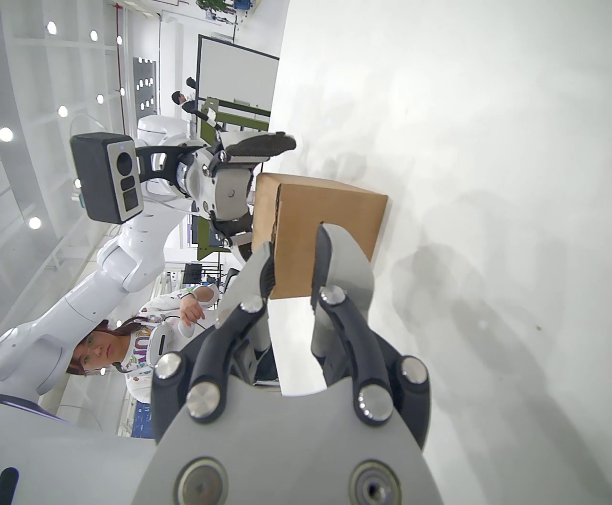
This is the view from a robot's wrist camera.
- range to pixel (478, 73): 10 cm.
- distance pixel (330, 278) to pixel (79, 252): 647 cm.
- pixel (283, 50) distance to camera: 41 cm.
